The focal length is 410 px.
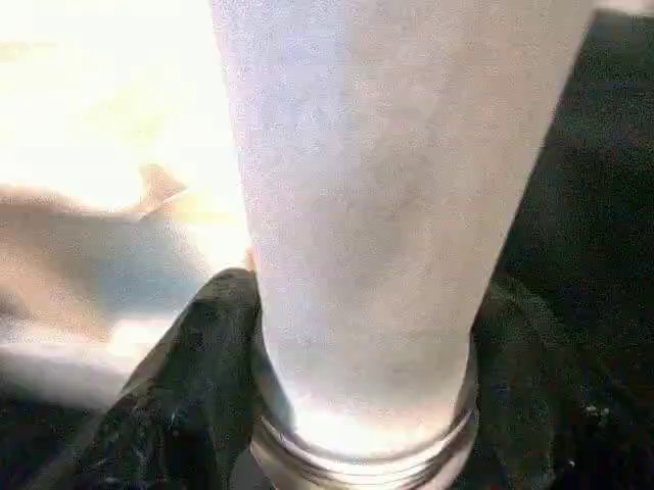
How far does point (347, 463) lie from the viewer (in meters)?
0.079

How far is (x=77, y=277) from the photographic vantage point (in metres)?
0.138

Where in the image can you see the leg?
(378, 204)

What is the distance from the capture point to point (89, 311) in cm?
13.7
